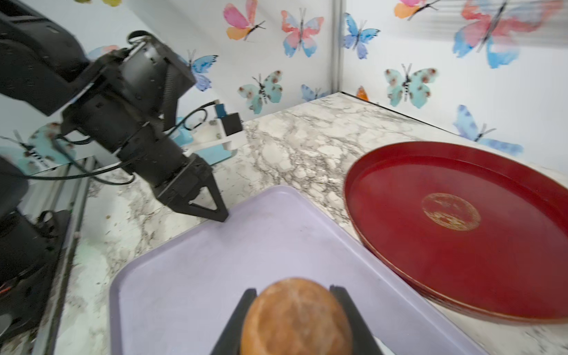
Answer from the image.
1. The spot at pixel (x=105, y=21) vs the spot at pixel (x=70, y=349): is the first one farther from the camera?
yes
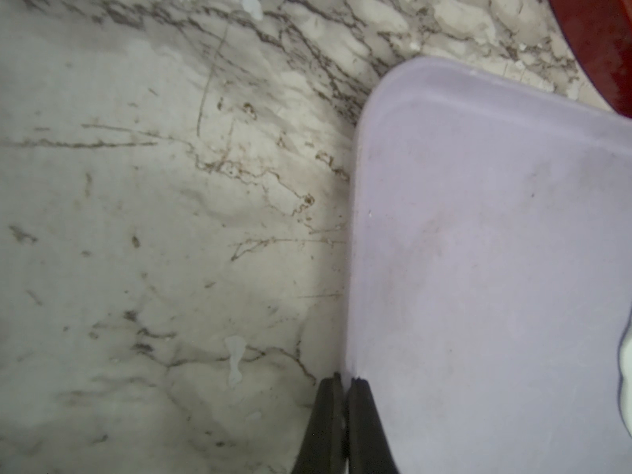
2. The spot at pixel (x=585, y=415) vs the spot at pixel (x=207, y=374): is the first one farther from the camera?
yes
